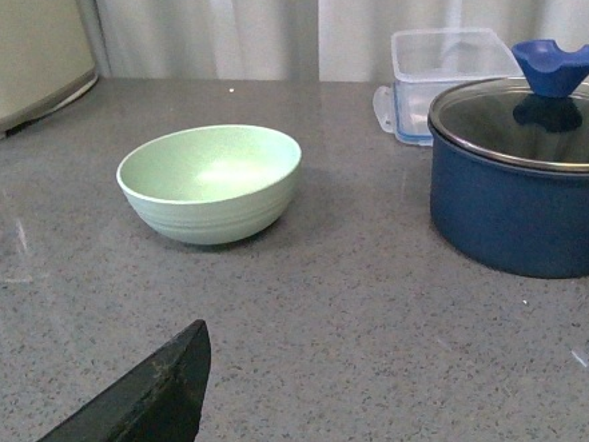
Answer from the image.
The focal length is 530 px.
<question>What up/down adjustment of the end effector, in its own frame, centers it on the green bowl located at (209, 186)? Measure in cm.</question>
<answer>Down by 13.5 cm</answer>
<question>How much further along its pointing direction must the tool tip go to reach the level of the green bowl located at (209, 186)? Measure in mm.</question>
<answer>Roughly 328 mm</answer>
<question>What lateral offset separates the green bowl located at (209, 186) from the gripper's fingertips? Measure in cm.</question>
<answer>Left by 15.0 cm</answer>
